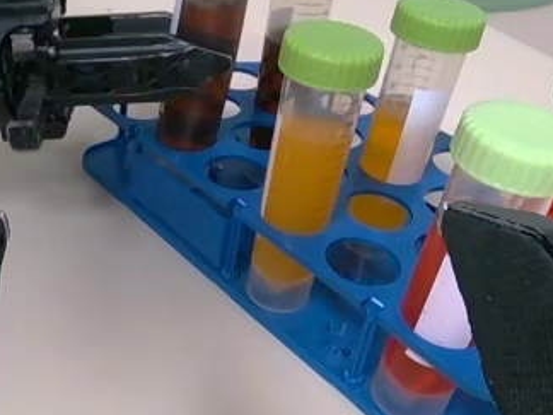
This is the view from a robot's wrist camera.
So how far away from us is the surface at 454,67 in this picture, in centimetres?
Approx. 27.7 centimetres.
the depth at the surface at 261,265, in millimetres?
Approx. 274 millimetres.
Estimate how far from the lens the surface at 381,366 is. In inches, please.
Approx. 9.9 inches.
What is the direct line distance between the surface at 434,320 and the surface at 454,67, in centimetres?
Approx. 10.6 centimetres.
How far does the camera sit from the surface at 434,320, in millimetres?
Approx. 225 millimetres.
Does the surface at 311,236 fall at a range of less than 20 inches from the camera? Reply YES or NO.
YES.
